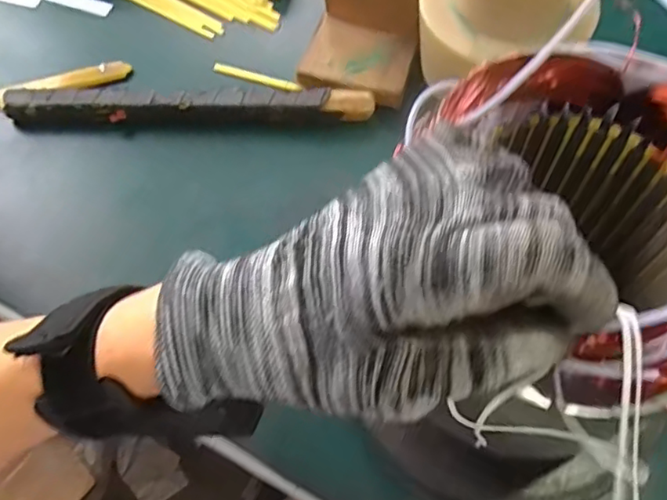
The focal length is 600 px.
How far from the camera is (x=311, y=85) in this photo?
44.8cm

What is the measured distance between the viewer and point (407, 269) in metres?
0.17

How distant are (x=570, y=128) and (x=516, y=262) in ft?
0.47

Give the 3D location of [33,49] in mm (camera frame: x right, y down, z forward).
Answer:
(-240, -160, 492)

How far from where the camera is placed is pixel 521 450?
0.31 metres

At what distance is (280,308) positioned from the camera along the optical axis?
0.616 feet

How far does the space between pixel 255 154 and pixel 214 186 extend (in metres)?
0.04

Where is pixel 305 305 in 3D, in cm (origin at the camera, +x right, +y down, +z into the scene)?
(-0.8, 1.7, 18.3)

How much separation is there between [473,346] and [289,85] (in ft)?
1.06

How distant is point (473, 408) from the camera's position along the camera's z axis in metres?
0.23

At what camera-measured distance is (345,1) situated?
461 millimetres

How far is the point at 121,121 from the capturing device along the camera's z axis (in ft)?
1.47

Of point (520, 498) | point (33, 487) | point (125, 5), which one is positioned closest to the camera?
point (520, 498)

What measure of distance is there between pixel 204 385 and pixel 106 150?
30.1 centimetres

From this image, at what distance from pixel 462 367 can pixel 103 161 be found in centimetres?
35.7

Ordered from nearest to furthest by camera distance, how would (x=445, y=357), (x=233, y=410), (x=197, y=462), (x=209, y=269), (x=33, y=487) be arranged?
(x=445, y=357), (x=209, y=269), (x=233, y=410), (x=33, y=487), (x=197, y=462)

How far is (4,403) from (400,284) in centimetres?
14.8

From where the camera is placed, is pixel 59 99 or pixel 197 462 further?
pixel 197 462

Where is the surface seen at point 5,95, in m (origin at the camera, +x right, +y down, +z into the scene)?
(-0.238, -0.112, 0.448)

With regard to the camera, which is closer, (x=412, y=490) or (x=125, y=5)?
(x=412, y=490)

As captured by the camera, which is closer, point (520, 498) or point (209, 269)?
point (209, 269)

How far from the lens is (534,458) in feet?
1.02

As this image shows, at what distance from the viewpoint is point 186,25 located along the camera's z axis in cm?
50.1
